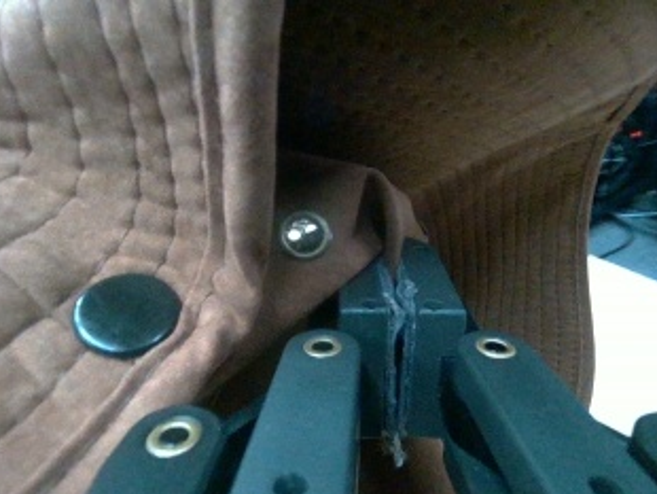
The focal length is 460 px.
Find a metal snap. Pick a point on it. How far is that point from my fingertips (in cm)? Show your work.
Where the fingertips would meet: at (372, 281), depth ≈ 11.2 cm
Metal snap: at (304, 234), depth ≈ 9.2 cm
Ahead = object depth - fingertip depth = 9.2 - 11.2 = -2.0 cm
Right of the fingertips ≈ -1.5 cm
Down from the fingertips ≈ -1.1 cm
Distance = √(ahead² + right² + down²) = √((-2.0)² + (-1.5)² + (-1.1)²) = 2.7 cm
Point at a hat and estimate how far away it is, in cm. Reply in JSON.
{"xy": [47, 191], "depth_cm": 10.8}
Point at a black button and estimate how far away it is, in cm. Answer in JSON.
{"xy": [126, 312], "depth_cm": 8.7}
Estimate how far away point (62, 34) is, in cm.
9.5
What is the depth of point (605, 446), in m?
0.052
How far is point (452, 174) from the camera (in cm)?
12.4
